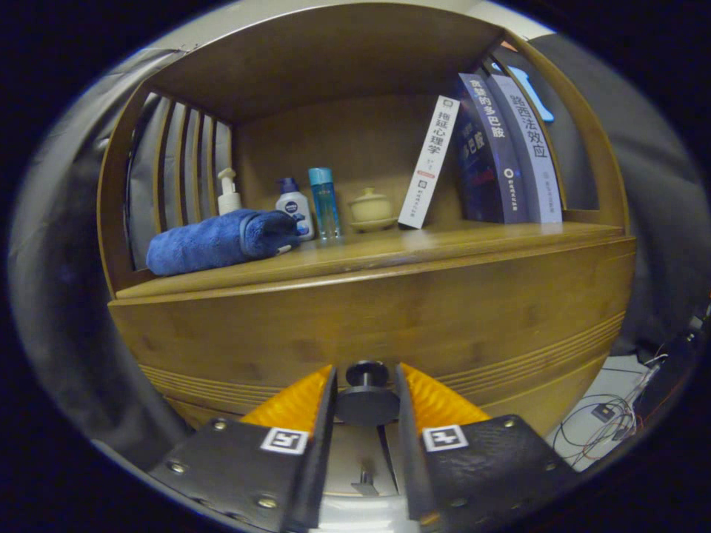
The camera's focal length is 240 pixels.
Q: How much distance separates the camera from the white book at pixel 429,163? Give it in cm. (Use "null" if it's out of view.)
A: Approx. 28.9 cm.
Q: Can you see the dark round knob? True or false?
A: True.
Q: Check whether the camera can see a white pump bottle. True or false?
A: True.
